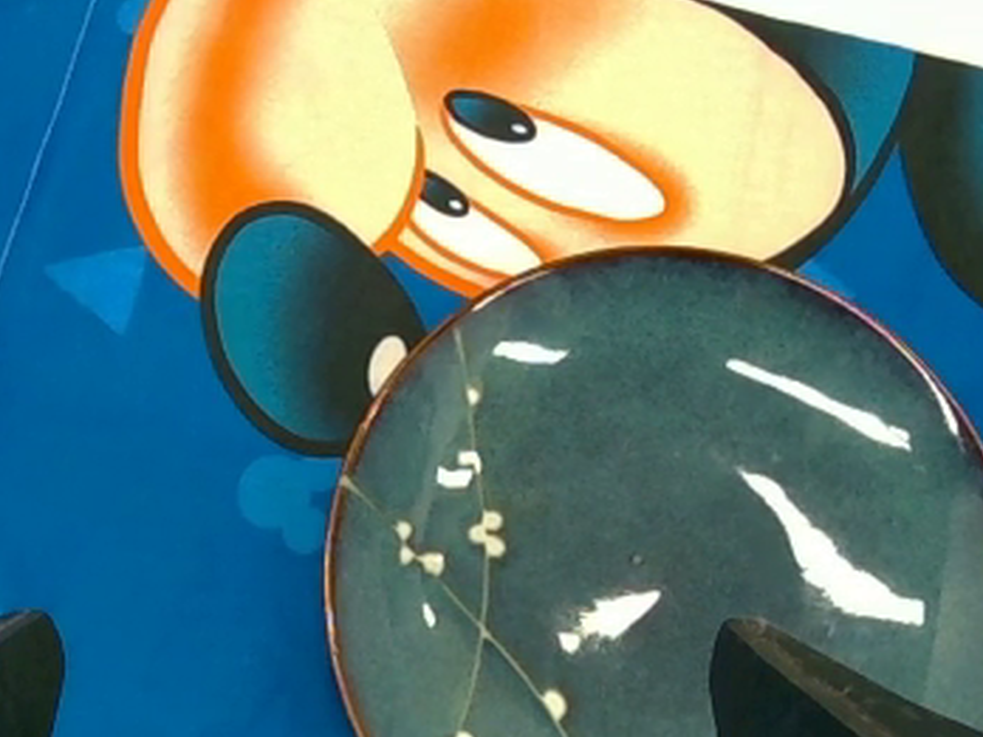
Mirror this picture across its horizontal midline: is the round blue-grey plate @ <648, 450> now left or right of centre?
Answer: right
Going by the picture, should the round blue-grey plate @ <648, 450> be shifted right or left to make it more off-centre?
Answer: right
